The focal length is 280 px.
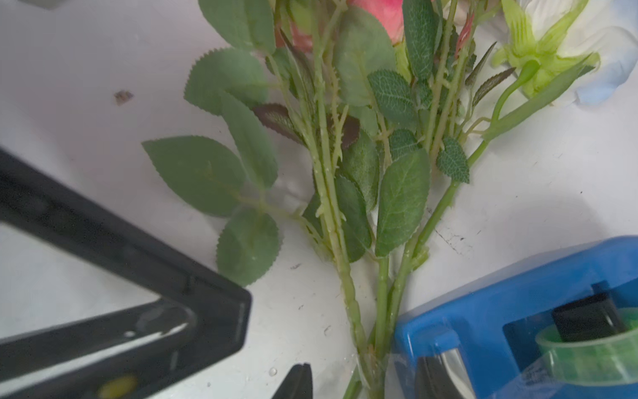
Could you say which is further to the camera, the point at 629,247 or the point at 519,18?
the point at 519,18

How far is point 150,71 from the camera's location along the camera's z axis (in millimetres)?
188

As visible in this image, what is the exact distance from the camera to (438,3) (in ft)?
0.488

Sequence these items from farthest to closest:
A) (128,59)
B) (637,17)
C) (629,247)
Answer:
(128,59) > (637,17) > (629,247)

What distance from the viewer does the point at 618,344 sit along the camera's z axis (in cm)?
8.5

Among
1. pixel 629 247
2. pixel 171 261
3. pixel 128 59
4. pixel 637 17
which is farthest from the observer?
pixel 128 59

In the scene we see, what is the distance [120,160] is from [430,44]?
0.586 feet

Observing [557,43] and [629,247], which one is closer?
[629,247]

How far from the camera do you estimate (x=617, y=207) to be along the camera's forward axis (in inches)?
6.73

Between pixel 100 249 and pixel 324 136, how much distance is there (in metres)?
0.095

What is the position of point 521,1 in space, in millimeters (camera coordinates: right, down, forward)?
(111, -101, 154)

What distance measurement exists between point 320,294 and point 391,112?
0.093 m

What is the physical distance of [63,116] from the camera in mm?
173

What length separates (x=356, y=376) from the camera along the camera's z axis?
12.8 centimetres

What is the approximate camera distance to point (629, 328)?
90 millimetres

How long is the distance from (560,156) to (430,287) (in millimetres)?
129

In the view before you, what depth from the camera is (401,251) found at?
15.0cm

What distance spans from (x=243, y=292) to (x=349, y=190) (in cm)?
7.1

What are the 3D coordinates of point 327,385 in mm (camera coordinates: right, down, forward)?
(4, 81, 130)

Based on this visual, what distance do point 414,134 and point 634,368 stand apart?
11.4cm

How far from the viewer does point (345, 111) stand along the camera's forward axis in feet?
0.465

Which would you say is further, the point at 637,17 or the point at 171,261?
the point at 637,17

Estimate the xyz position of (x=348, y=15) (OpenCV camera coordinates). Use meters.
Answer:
(0.015, -0.083, 0.140)
